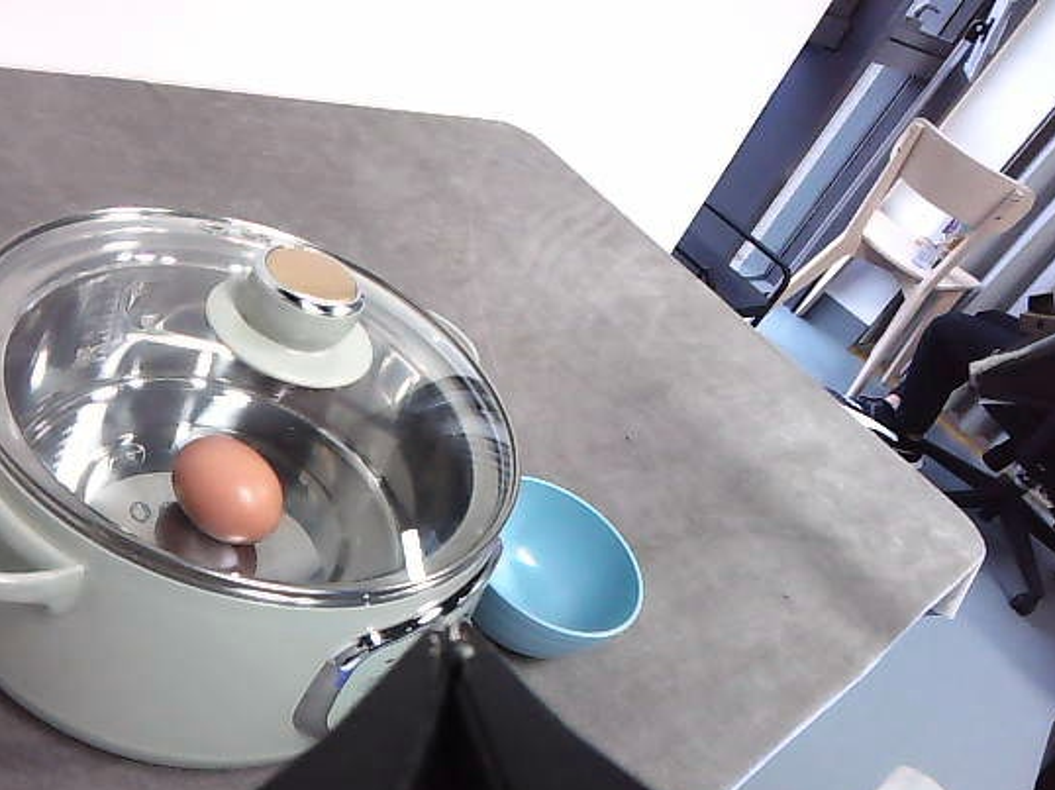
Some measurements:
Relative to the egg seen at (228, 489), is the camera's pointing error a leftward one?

no

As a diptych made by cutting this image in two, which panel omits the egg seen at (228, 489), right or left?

right

